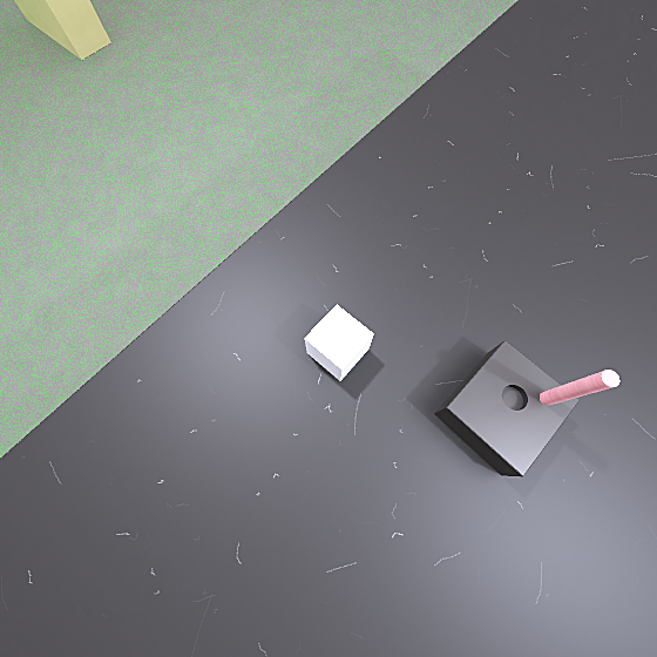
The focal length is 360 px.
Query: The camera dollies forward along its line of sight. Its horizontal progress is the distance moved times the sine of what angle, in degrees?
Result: 21
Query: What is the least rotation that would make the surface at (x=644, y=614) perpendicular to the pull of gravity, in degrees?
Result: 0
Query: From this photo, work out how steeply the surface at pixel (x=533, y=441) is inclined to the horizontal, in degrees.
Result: 0
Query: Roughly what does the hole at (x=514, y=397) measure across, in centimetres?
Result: 1.8
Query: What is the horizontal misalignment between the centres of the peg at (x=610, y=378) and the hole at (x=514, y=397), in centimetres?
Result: 2.2
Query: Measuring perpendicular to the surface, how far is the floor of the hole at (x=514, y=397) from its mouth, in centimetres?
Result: 0.7
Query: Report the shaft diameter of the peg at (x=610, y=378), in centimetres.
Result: 1.0
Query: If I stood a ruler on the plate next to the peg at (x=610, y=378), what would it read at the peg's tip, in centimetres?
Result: 6.2
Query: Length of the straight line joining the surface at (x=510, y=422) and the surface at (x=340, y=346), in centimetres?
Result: 13.0
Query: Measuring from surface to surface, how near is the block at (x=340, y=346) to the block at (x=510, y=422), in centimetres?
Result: 7.3
